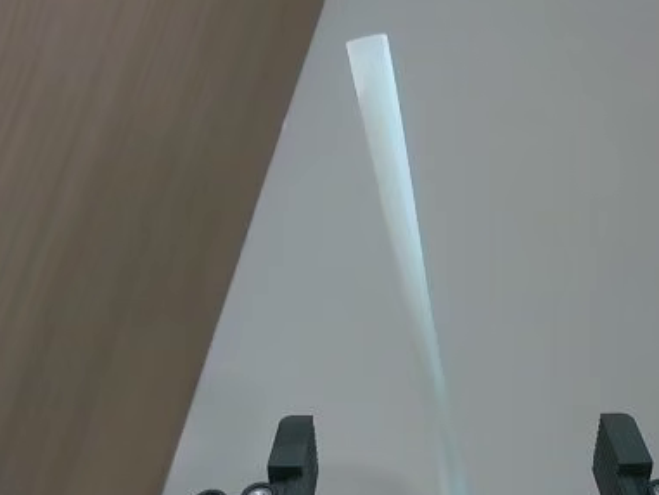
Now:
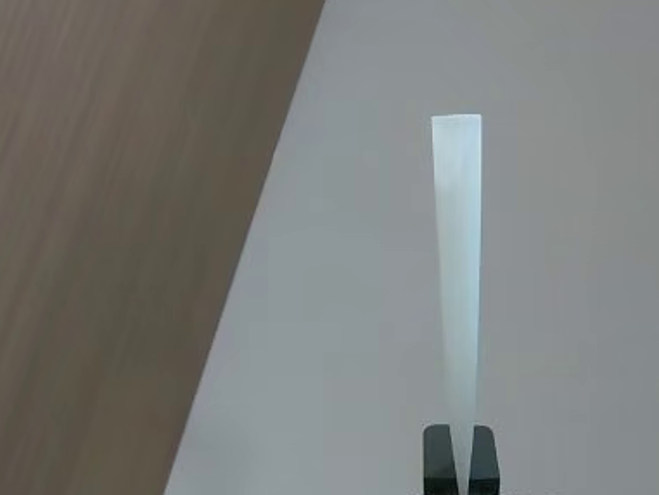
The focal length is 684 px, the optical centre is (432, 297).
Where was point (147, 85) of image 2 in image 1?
[161, 42]
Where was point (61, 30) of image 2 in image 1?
out of view
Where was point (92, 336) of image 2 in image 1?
[108, 290]
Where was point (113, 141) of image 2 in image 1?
[127, 96]
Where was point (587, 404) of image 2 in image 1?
[592, 365]
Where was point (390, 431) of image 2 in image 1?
[397, 391]
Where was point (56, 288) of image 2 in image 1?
[73, 240]
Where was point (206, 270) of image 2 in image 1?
[218, 230]
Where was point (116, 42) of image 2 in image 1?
out of view
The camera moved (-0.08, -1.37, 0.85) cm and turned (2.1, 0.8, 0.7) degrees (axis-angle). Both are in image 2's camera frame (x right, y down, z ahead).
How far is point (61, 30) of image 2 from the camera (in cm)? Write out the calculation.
Match in image 1: out of view, so can't triangulate
Depth by eye ≈ 42.5 cm
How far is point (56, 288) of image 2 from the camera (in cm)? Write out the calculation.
Match in image 1: (73, 240)
Lens distortion: small
Without the rotation = (73, 240) rotated by (-2.1, -0.8, -0.7) degrees = (61, 269)
Shift in y = 269 - 288 = -19 px
Pixels from centre = 269 - 297 = -28 px
Depth = (focal length * move down - pixels from centre * move ahead) / shift = (684 * (-1.37) - (-28) * 0.85) / (-19) = (-937.08 - (-23.8)) / (-19) = -913.28 / (-19) = 48.1 cm
